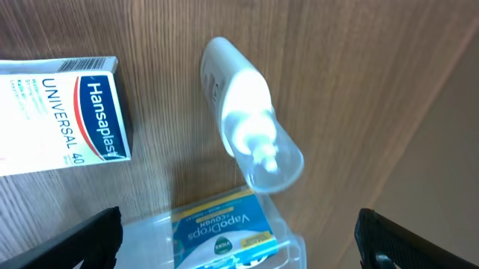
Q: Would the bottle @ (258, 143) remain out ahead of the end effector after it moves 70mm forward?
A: nope
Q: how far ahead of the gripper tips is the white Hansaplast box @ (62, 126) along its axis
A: It's 8.9cm.
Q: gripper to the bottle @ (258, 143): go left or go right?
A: I'd say right.
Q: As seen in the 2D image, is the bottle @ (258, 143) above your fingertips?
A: Yep.
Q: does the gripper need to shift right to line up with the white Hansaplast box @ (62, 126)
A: nope
